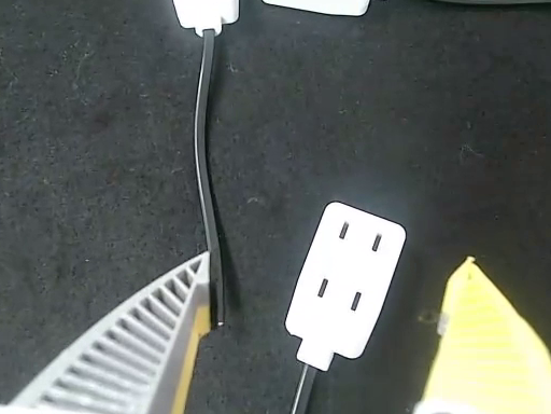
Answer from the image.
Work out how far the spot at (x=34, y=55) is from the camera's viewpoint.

217 mm

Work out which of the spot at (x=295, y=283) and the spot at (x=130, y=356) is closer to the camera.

the spot at (x=130, y=356)

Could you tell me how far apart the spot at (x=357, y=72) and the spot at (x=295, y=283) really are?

93 mm

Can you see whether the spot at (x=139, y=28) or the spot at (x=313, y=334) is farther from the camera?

the spot at (x=139, y=28)

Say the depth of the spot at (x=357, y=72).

210 mm

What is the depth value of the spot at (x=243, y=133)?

204 mm

